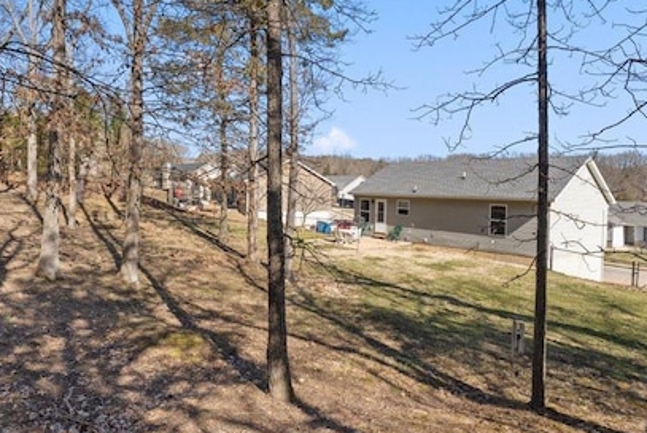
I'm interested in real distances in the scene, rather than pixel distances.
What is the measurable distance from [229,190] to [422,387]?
9.50 meters

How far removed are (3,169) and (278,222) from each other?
71.1 feet

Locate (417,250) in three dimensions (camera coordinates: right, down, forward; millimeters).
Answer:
(3940, 1434, 23726)

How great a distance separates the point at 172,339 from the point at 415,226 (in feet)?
69.3

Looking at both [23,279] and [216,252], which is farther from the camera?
[216,252]

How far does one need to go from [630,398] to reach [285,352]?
538cm

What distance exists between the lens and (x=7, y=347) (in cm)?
692

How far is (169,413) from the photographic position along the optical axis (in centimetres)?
573

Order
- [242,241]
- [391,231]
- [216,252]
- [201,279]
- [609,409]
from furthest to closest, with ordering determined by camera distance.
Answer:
[391,231] > [242,241] > [216,252] > [201,279] > [609,409]

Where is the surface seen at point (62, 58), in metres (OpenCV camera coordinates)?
(-4.43, -2.69, 9.50)

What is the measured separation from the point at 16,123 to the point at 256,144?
6.66m

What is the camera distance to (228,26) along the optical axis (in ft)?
25.0

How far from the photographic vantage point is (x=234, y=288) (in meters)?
12.2

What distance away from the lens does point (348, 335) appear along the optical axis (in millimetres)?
10171

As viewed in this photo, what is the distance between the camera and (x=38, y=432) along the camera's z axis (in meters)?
5.17

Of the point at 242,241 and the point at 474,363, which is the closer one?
the point at 474,363

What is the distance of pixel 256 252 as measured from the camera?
51.6ft

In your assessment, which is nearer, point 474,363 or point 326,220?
point 474,363

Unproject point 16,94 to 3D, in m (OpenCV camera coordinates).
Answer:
(-2.47, -0.98, 4.51)

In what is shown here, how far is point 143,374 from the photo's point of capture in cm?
675

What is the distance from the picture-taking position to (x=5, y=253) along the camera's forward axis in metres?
11.6

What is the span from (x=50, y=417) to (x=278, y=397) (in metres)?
2.33

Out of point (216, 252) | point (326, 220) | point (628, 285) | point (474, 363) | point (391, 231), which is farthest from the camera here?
point (326, 220)
